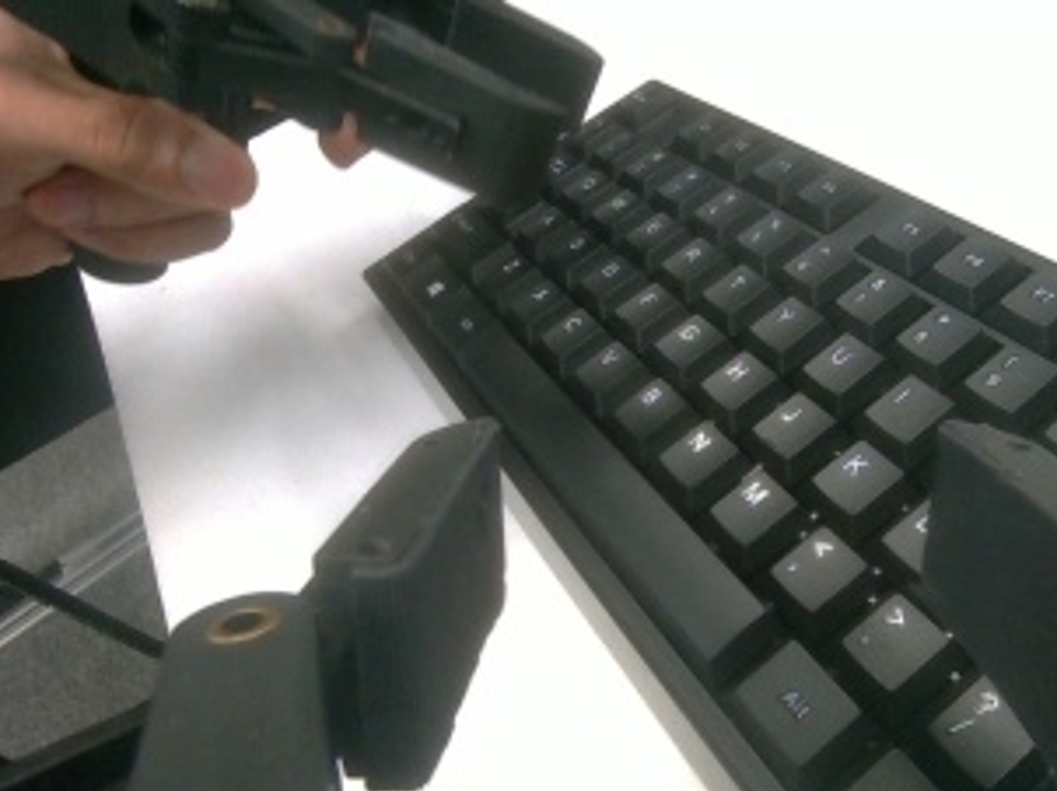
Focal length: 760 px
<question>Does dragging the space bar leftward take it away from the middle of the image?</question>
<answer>no</answer>
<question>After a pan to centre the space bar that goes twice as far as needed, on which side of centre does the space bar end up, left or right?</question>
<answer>left</answer>
